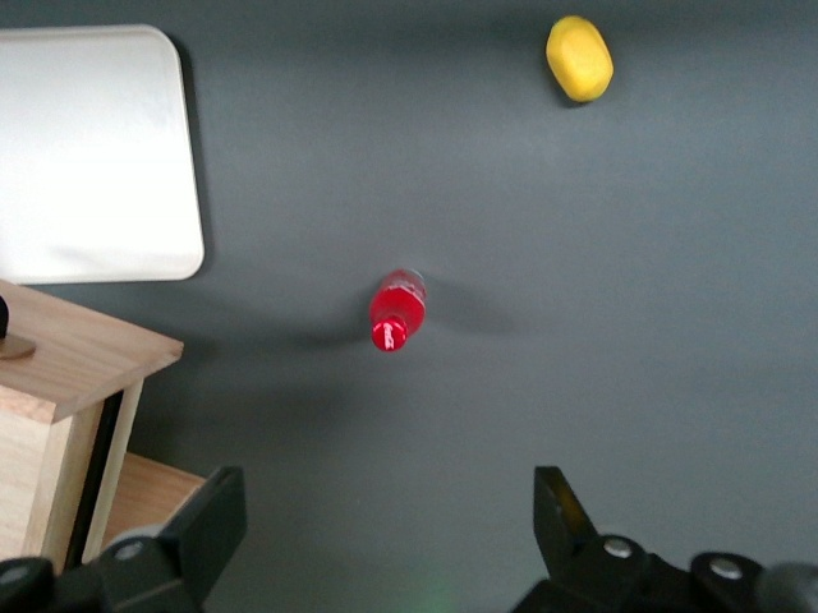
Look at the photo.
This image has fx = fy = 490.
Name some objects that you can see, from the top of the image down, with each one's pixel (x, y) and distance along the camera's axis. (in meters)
1. yellow lemon: [579, 59]; 0.468 m
2. red bottle: [398, 308]; 0.427 m
3. wooden cabinet: [68, 406]; 0.301 m

